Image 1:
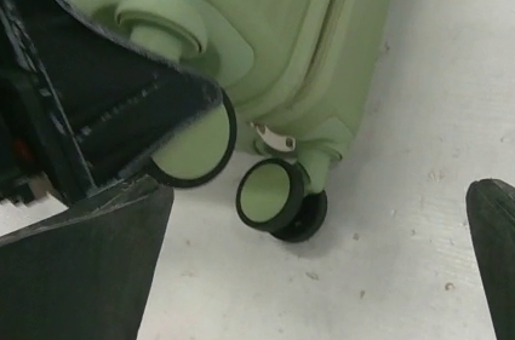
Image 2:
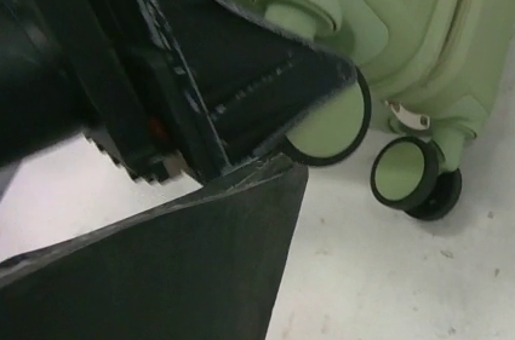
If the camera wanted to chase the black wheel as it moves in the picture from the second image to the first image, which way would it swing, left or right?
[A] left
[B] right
A
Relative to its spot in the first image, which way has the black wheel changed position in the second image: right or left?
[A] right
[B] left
A
